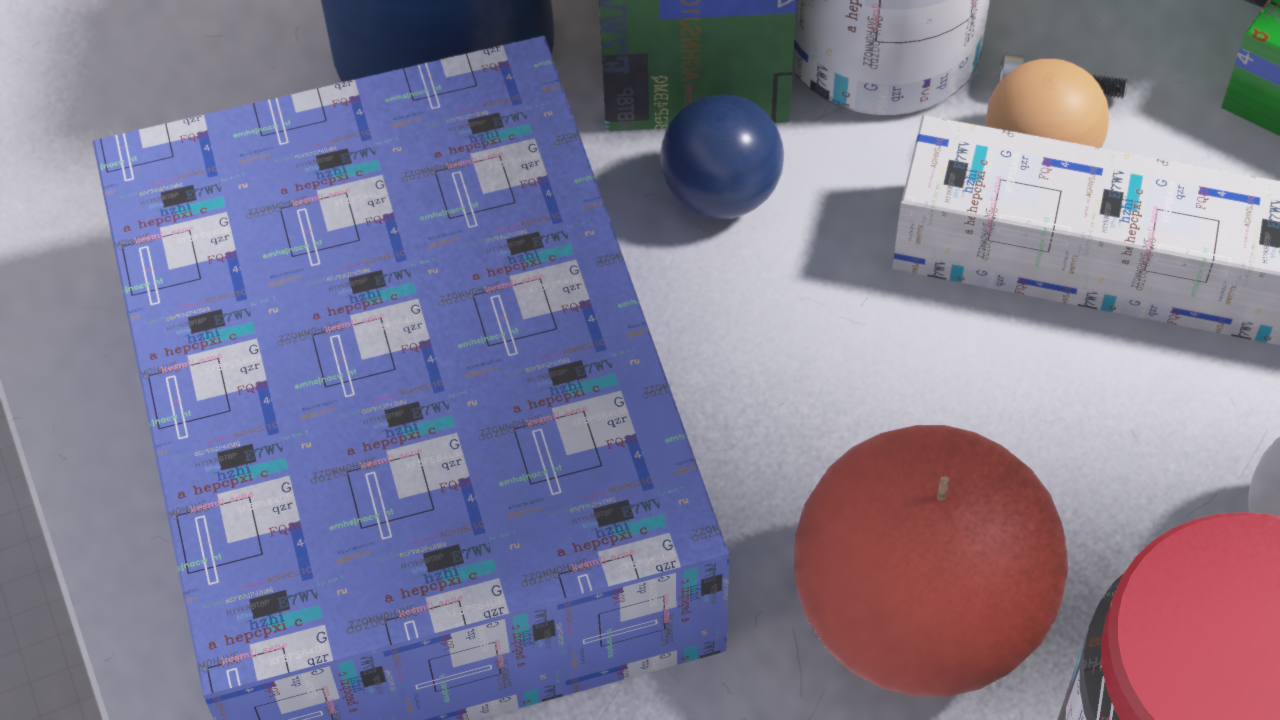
| spatial distance the ball at (722, 156) to the spot at (187, 198) | 179 mm. |
| the spot at (330, 166) distance from the box at (407, 401) | 95 mm. |
| the spot at (386, 299) distance from the spot at (356, 439) | 51 mm. |
| the box at (407, 401) camera depth | 667 mm. |
| depth at the ball at (722, 156) | 751 mm. |
| depth reading for the spot at (88, 291) | 772 mm. |
| the spot at (187, 198) observed depth | 711 mm. |
